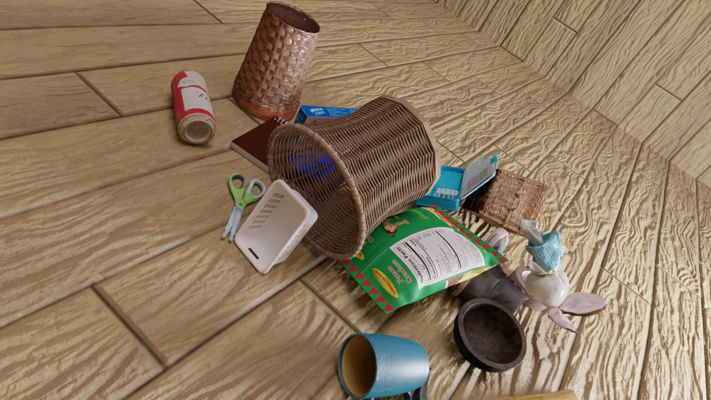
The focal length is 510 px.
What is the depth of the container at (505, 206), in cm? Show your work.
Edges: (479, 188), (536, 218)
Physical size ≈ 14.1 cm
Apparent size = √((536 − 479)² + (218 − 188)²) = 64 px
Depth = focal length × physical size ÷ apparent size = 510 × 14.1 ÷ 64 = 112.4 cm
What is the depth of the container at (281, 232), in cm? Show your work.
Edges: (300, 194), (249, 261)
Physical size ≈ 12.8 cm
Apparent size = √((300 − 249)² + (261 − 194)²) = 84 px
Depth = focal length × physical size ÷ apparent size = 510 × 12.8 ÷ 84 = 77.7 cm
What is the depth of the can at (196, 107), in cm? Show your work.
Edges: (187, 70), (199, 144)
Physical size ≈ 14.1 cm
Apparent size = √((199 − 187)² + (144 − 70)²) = 75 px
Depth = focal length × physical size ÷ apparent size = 510 × 14.1 ÷ 75 = 95.9 cm
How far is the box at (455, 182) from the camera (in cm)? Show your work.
Edges: (415, 203), (495, 153)
Physical size ≈ 20.8 cm
Apparent size = √((495 − 415)² + (203 − 153)²) = 94 px
Depth = focal length × physical size ÷ apparent size = 510 × 20.8 ÷ 94 = 112.9 cm
